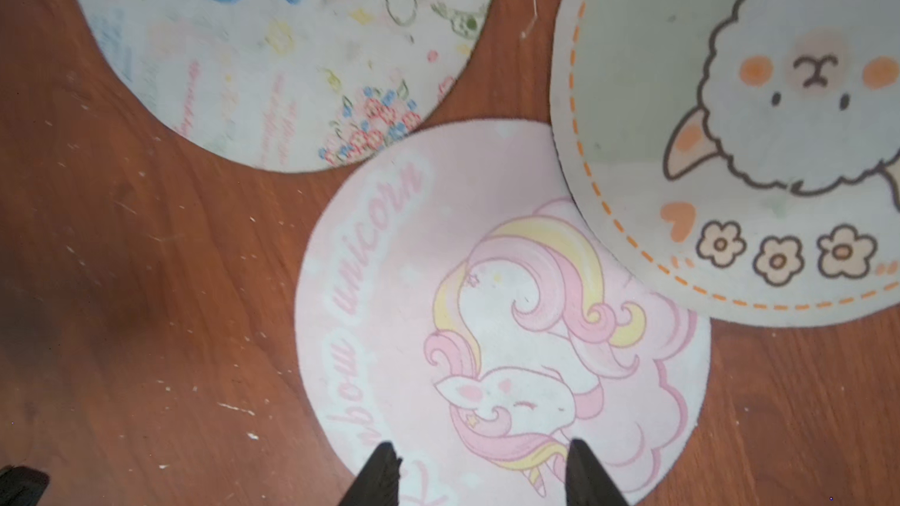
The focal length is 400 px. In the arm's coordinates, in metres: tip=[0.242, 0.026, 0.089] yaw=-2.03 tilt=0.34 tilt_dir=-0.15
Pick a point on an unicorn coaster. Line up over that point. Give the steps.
Unicorn coaster: pixel (482, 341)
Going straight down, the gripper lands at: (508, 339)
Gap right in the image ~ -0.011 m
Gap up in the image ~ 0.000 m
Image right, in the arm's axes = (cos(yaw), sin(yaw)) = (cos(-2.03), sin(-2.03)) = (-0.443, -0.896)
Image up, in the arm's axes = (-sin(yaw), cos(yaw)) = (0.896, -0.443)
Move = gap right * image right + gap up * image up = -0.011 * (-0.443, -0.896) + 0.000 * (0.896, -0.443) = (0.005, 0.010) m
Target = tip + move = (0.242, 0.026) + (0.005, 0.010) = (0.247, 0.036) m
Distance to move = sqrt(0.005**2 + 0.010**2) = 0.011 m
Lined up before moving (within 0.02 m)? 0.011 < 0.02, so yes
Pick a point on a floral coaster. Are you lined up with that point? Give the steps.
Floral coaster: pixel (811, 64)
Going straight down, the gripper lands at: (508, 339)
Gap right in the image ~ 0.108 m
Gap up in the image ~ 0.104 m
Image right, in the arm's axes = (cos(yaw), sin(yaw)) = (cos(-2.03), sin(-2.03)) = (-0.443, -0.896)
Image up, in the arm's axes = (-sin(yaw), cos(yaw)) = (0.896, -0.443)
Move = gap right * image right + gap up * image up = 0.108 * (-0.443, -0.896) + 0.104 * (0.896, -0.443) = (0.045, -0.143) m
Target = tip + move = (0.242, 0.026) + (0.045, -0.143) = (0.287, -0.117) m
Distance to move = sqrt(0.045**2 + (-0.143)**2) = 0.150 m
Lined up (within 0.02 m)? 0.150 >= 0.02, so no
